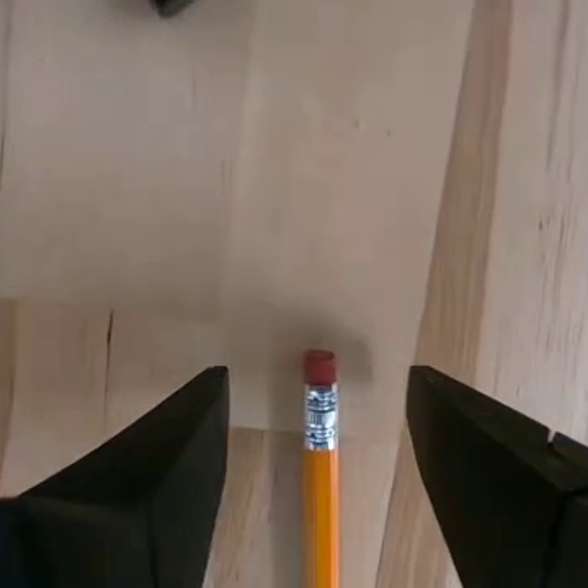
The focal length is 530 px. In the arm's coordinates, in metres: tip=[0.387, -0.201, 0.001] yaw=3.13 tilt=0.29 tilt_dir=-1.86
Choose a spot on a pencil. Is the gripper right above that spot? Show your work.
Pencil: at (319, 365)
Where the gripper would land: (325, 381)
Offset right in the image ≈ -0.001 m
Offset up in the image ≈ 0.004 m
Image right, in the arm's axes = (cos(yaw), sin(yaw)) = (cos(3.13), sin(3.13)) = (-1.000, 0.012)
Image up, in the arm's axes = (-sin(yaw), cos(yaw)) = (-0.012, -1.000)
Move = offset right · image right + offset up · image up = -0.001 · (-1.000, 0.012) + 0.004 · (-0.012, -1.000) = (0.001, -0.004) m
Target = tip + move = (0.387, -0.201) + (0.001, -0.004) = (0.388, -0.205) m
Length of the move = √(0.001² + (-0.004)²) = 0.004 m
Lined up (within 0.02 m)? 0.004 < 0.02, so yes
